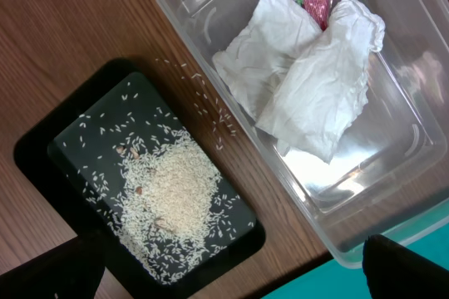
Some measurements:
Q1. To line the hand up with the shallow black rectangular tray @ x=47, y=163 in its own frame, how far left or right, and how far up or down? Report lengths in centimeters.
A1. Left by 24.1 cm, then down by 9.4 cm

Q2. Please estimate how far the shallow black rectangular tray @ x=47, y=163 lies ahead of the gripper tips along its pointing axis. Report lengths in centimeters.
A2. Approx. 22.9 cm

